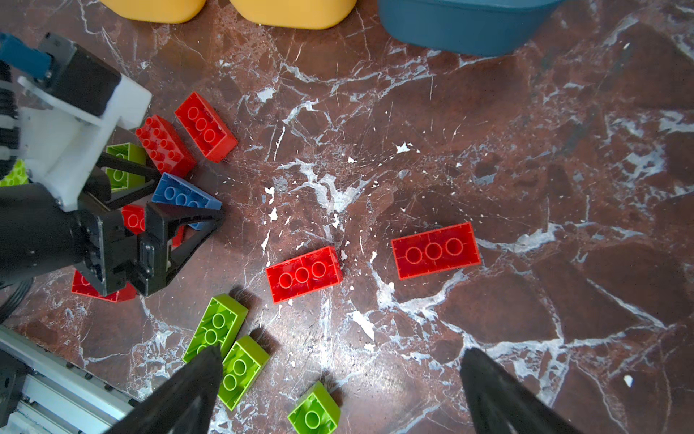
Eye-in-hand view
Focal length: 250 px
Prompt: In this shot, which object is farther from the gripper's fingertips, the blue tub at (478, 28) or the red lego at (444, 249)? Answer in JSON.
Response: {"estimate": "blue tub"}

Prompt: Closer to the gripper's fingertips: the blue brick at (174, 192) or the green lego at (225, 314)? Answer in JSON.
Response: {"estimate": "green lego"}

